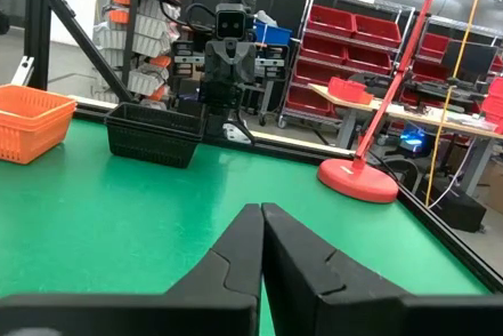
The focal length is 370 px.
Query: Which side edge of the image, right or left, would the red-orange basket located at (11, 118) reach first if pushed sideways along the shortest route out?
A: right
B: left
Result: B
Query: If the image were rotated by four quarter turns, would the black basket located at (154, 135) sit on the left or right?
A: left
B: right
Result: A
